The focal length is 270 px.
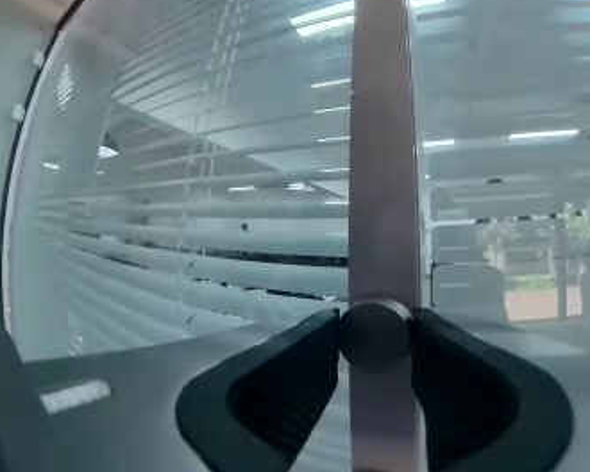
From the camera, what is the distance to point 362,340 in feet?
0.350

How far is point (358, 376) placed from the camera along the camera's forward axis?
0.382 feet

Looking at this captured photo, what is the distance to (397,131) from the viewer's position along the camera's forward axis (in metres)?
0.119

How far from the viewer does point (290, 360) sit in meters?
0.081

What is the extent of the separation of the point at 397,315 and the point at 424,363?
2.1 centimetres

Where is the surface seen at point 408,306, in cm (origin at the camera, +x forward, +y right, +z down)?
(10.5, 4.5, 3.1)

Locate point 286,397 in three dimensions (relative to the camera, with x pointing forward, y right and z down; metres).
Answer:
(0.081, -0.004, 0.049)

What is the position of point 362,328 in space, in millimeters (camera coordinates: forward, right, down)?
(106, 25, 37)

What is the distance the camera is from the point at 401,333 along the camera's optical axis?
0.099 m

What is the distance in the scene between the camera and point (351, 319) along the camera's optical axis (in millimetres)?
107

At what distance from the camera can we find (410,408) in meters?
0.108

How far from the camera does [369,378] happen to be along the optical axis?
0.114m

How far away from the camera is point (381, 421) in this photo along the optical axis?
0.114m
